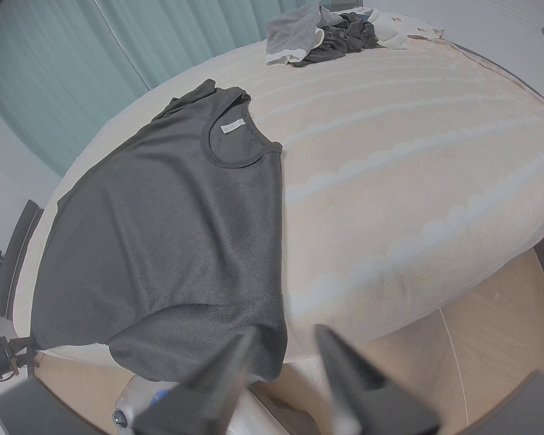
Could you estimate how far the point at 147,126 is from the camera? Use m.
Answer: 0.338
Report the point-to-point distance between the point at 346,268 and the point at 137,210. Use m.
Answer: 0.236
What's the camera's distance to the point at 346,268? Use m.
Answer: 0.107
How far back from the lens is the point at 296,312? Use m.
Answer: 0.105
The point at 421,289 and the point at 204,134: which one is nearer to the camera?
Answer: point at 421,289
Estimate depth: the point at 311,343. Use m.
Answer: 0.106
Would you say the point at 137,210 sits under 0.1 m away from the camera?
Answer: nope
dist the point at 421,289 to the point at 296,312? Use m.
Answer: 0.089
